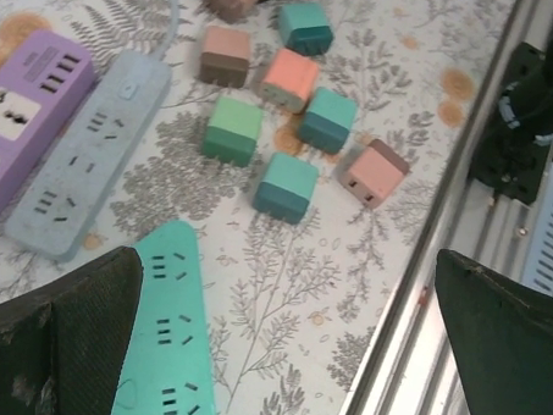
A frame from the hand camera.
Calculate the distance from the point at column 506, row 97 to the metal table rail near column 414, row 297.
Approximately 236mm.
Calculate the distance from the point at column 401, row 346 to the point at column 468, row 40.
Approximately 348mm.
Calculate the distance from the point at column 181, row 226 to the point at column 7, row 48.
Approximately 216mm.
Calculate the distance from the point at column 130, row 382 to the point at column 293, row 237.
Approximately 163mm.
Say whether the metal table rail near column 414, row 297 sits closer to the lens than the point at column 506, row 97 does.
Yes.
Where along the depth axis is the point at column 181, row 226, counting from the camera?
Approximately 333mm.
